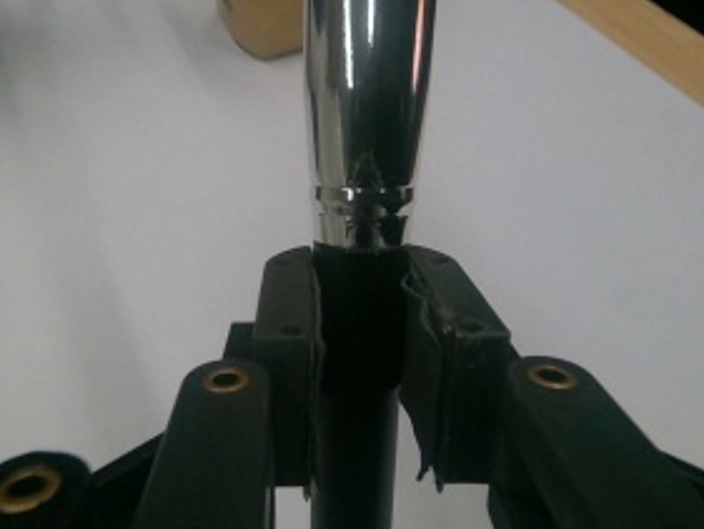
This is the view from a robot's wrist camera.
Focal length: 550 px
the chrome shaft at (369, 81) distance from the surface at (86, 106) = 283mm
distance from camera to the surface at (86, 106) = 299mm
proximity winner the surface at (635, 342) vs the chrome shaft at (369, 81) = the chrome shaft at (369, 81)
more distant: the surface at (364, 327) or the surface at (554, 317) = the surface at (554, 317)
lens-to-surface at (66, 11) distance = 353mm
